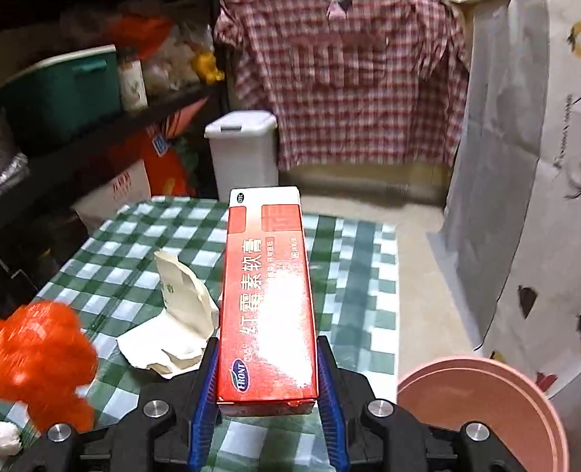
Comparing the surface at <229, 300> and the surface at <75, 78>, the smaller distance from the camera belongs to the surface at <229, 300>.
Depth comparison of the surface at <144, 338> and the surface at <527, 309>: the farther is the surface at <527, 309>.
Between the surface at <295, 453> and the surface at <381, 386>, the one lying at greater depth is the surface at <381, 386>.
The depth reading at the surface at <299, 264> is 130 mm.
